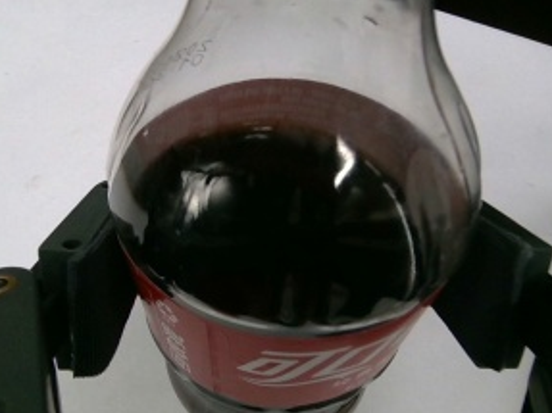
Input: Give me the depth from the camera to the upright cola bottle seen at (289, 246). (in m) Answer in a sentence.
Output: The distance between the lens and the upright cola bottle seen at (289, 246) is 0.065 m.
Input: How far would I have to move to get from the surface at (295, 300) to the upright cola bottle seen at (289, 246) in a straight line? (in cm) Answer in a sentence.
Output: The actual distance between the surface at (295, 300) and the upright cola bottle seen at (289, 246) is close to 0.9 cm.
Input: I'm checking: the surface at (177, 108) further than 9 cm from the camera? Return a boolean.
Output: False
